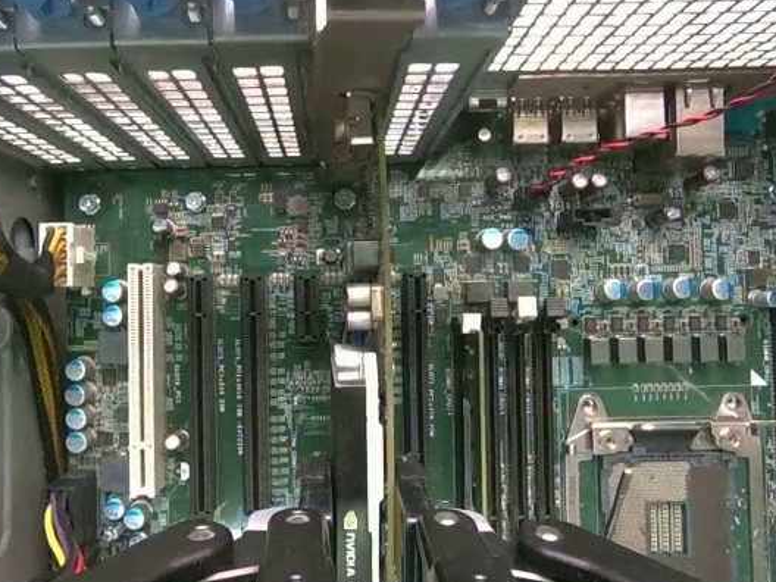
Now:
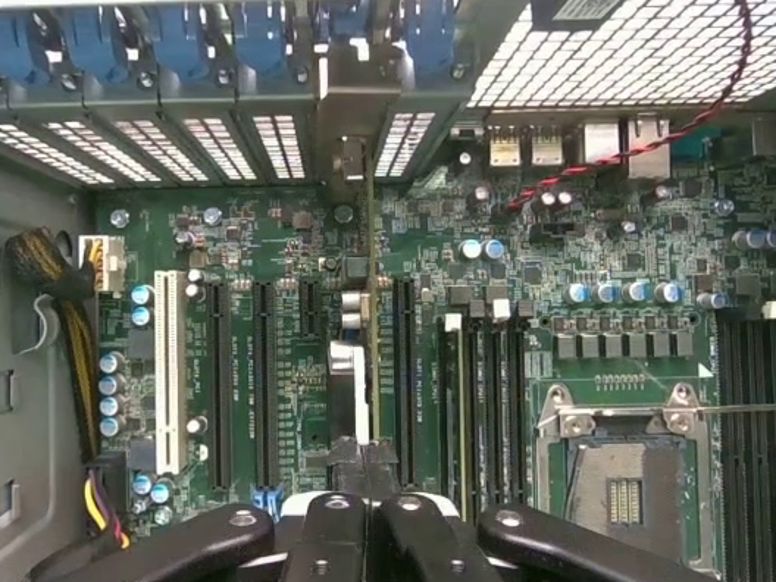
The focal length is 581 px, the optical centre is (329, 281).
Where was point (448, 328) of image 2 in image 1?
[466, 329]
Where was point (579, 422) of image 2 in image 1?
[615, 437]
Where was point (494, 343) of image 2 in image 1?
[517, 346]
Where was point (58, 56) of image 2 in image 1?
out of view
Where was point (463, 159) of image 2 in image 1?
[482, 136]
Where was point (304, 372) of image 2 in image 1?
[300, 380]
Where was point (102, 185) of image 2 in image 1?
[68, 166]
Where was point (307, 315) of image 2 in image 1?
[304, 314]
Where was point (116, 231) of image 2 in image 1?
[86, 219]
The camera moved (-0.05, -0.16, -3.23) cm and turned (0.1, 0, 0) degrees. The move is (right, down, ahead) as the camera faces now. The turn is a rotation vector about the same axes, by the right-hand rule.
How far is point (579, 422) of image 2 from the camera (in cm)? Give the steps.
In image 1: (615, 437)
Lens distortion: small
With the camera's turn undone = (615, 437) rotated by (-0.1, 0, 0) degrees = (615, 438)
Shift in x = 615 - 579 = 36 px
Pixels from centre = 615 - 329 = 286 px
Depth = (focal length × move right - pixels from centre × move ahead) / shift = (581 × (-0.05) - 286 × (-3.23)) / 36 = (-29.05 - (-923.78)) / 36 = 894.73 / 36 = 24.9 cm
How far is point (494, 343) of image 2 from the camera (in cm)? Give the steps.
In image 1: (517, 346)
Lens distortion: small
With the camera's turn undone = (517, 346) rotated by (-0.1, 0, 0) degrees = (517, 347)
Shift in x = 517 - 494 = 23 px
Pixels from centre = 517 - 329 = 188 px
Depth = (focal length × move right - pixels from centre × move ahead) / shift = (581 × (-0.05) - 188 × (-3.23)) / 23 = (-29.05 - (-607.24)) / 23 = 578.19 / 23 = 25.1 cm
